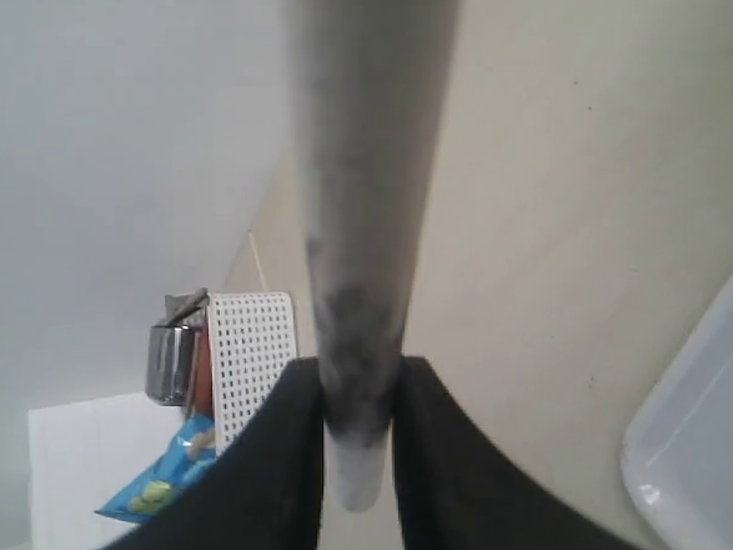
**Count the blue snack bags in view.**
There is one blue snack bag.

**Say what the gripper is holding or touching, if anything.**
A long, blurry grey object is between the dark gripper fingers.

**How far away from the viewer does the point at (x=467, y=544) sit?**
0.063 meters

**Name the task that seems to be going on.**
Moving a long object over a table

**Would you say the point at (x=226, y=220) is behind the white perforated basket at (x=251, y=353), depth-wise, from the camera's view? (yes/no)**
Yes

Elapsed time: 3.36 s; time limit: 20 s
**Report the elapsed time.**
The elapsed time is 3.36 s.

